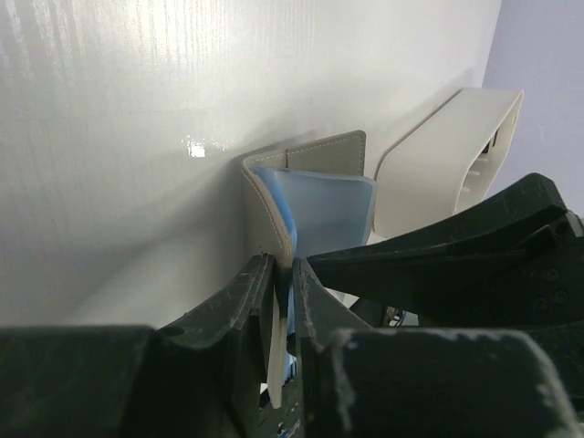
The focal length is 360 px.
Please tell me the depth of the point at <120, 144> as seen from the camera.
5.3 in.
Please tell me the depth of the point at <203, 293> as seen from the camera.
7.7 in.
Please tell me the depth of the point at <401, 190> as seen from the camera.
13.1 in.
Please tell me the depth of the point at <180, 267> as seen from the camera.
6.9 in.
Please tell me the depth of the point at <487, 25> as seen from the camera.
22.0 in.
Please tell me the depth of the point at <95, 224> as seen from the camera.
5.3 in.
